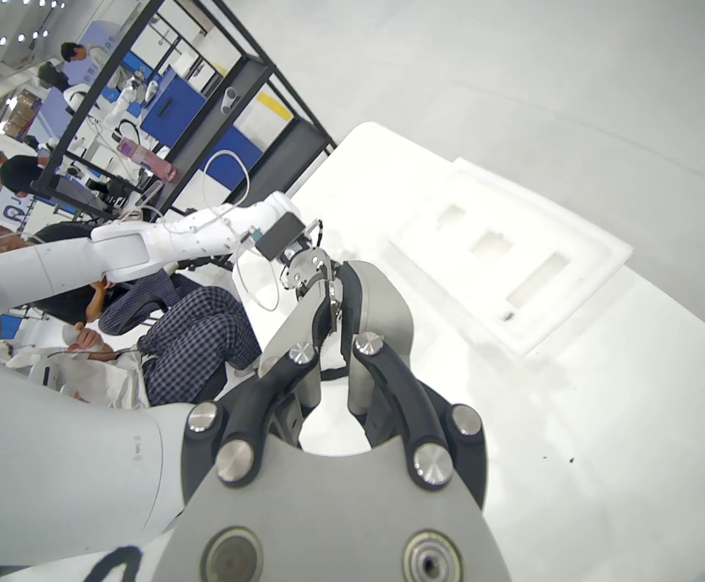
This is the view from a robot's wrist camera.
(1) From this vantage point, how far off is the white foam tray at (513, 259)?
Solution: ~15.4 inches.
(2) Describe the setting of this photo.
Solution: It is an indoor workshop or lab with robot arms, people and a white table.
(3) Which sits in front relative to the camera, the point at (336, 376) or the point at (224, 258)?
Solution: The point at (336, 376).
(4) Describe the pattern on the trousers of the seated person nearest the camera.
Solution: Dark checked plaid
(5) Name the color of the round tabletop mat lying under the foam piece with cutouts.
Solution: There is no round mat there; the foam piece with cutouts lies directly on the tabletop.
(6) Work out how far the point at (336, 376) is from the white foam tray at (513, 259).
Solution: ~14.5 inches.
